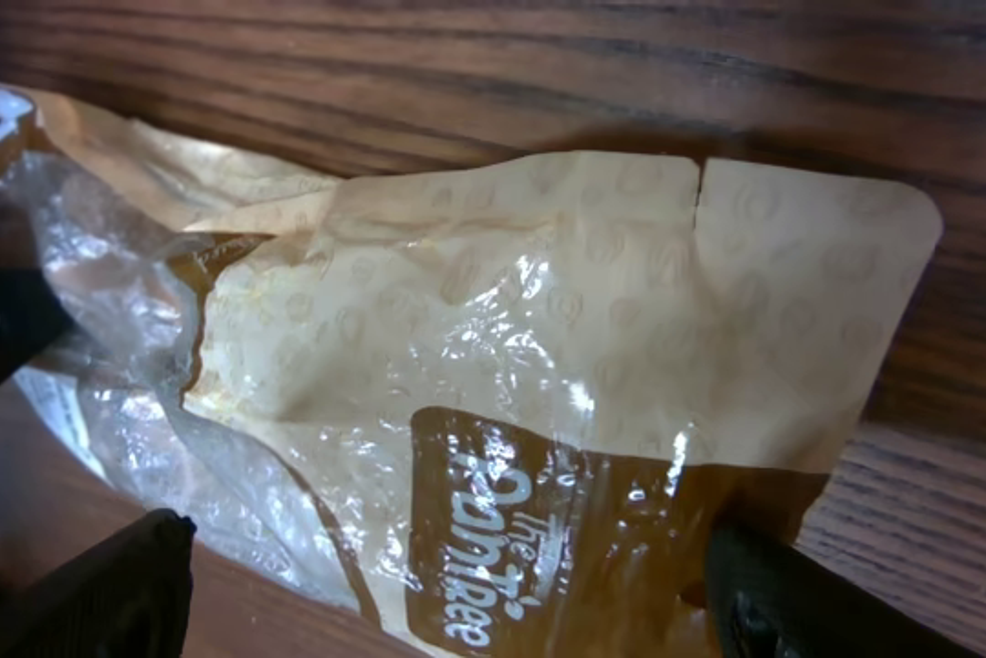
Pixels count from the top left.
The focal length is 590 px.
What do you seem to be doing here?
You seem to be reaching for a package lying on a wooden surface, perhaps to pick it up.
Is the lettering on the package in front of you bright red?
No, it's whitish.
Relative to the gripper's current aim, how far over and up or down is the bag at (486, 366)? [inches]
0.2 in to the right and 1.0 in up
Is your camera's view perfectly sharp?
No, it's somewhat blurry.
